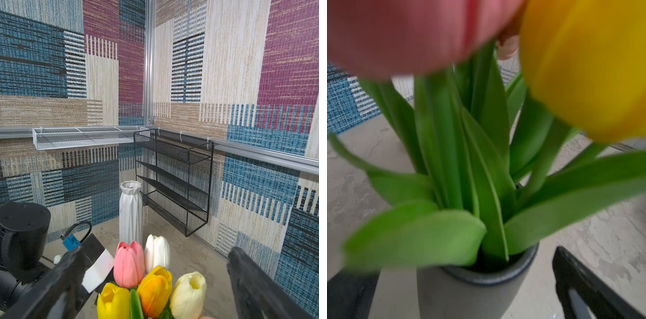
Question: Hey, which is nearer the camera, the dark vase located at 468,292 or the spot at 580,254?
Answer: The dark vase located at 468,292.

Question: Has the spot at 357,280 got more than 15 centimeters of space between it and the camera? (yes/no)
Answer: No.

Question: In terms of distance from the camera, does the spot at 585,229 exceed the spot at 360,140? (yes/no)
Answer: No.

Question: Tell me the distance from the viewpoint to the spot at 347,125. I need it in cm. No need to be exact.
Answer: 47 centimeters.

Question: Work out how far the spot at 613,227 is from the camera's viewpoint. I need it in cm. No need to be exact.
Answer: 38 centimeters.

Question: Estimate depth: the spot at 594,280. I need it in cm. No need to be exact.
Answer: 8 centimeters.

